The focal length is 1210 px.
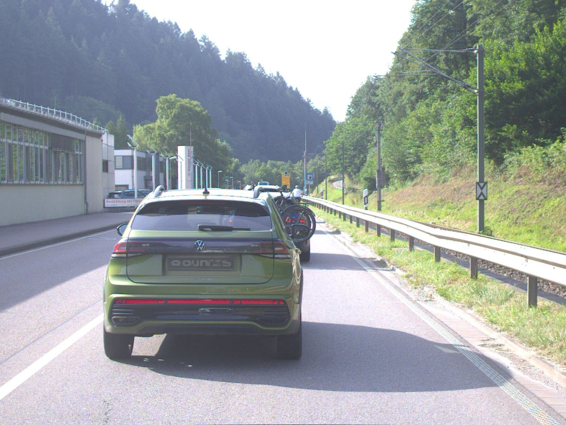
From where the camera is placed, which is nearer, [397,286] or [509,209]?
[397,286]

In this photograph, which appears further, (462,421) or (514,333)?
(514,333)

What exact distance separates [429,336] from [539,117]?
62.9m

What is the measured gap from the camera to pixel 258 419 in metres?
8.18

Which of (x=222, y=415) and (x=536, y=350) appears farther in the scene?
(x=536, y=350)

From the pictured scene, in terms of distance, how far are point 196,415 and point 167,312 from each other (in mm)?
1370

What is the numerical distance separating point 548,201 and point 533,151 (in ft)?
39.7

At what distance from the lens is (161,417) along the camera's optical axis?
8310 millimetres

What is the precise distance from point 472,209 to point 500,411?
201 ft

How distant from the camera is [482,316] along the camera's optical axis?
46.1 ft

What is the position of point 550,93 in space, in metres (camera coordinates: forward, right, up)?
(72.34, 15.98, 7.06)

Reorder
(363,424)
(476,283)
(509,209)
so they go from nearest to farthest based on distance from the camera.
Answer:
(363,424) < (476,283) < (509,209)

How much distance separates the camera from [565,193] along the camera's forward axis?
55607 mm

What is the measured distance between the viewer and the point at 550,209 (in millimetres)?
53808

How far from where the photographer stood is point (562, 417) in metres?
8.23

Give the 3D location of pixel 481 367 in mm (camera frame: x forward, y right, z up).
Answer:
(10417, 1707, -1322)

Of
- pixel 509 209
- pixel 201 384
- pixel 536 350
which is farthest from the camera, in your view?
pixel 509 209

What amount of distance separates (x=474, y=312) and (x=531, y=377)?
4.60 m

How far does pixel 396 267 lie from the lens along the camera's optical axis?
77.5 ft

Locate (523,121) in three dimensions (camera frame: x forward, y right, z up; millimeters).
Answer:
(73701, 14652, 5515)

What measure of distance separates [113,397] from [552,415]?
10.5 feet

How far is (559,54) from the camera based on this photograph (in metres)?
72.7

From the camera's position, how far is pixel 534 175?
67522mm
